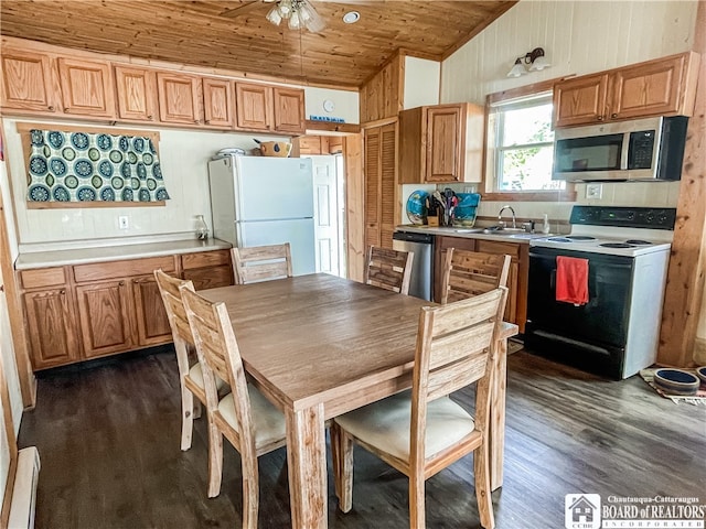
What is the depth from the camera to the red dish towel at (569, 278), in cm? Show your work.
Edges: (574, 257), (574, 305)
True size across the view ≈ 34.0 cm
Size in pixels = 305 − 257 = 48 px
Focal length ≈ 410 px
Depth = focal length × true size ÷ size in pixels = 410 × 34.0 ÷ 48 = 290.4 cm
